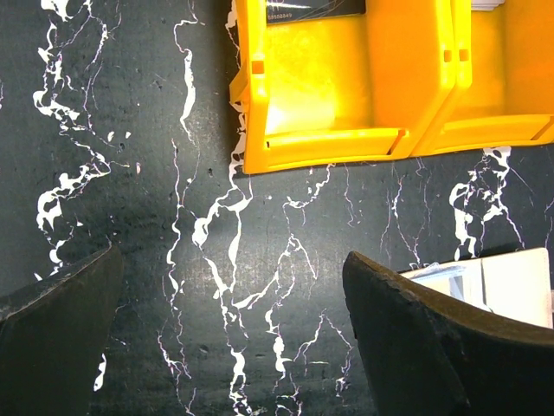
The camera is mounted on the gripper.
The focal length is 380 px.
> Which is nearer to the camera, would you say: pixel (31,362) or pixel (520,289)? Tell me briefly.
Should be pixel (31,362).
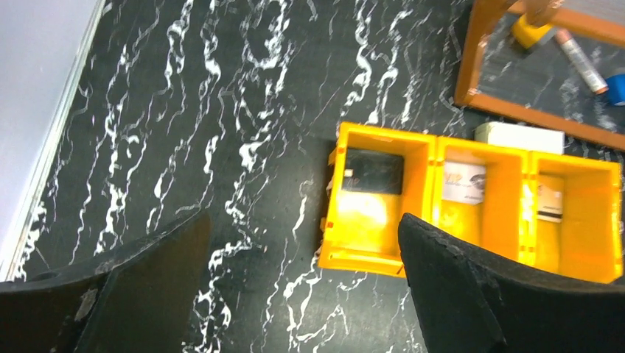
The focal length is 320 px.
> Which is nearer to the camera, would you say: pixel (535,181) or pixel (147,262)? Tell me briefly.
Should be pixel (147,262).
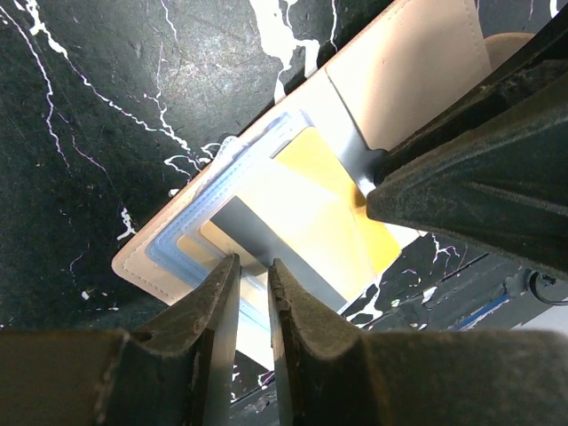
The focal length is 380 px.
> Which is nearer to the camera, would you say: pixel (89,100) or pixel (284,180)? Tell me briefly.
Should be pixel (89,100).
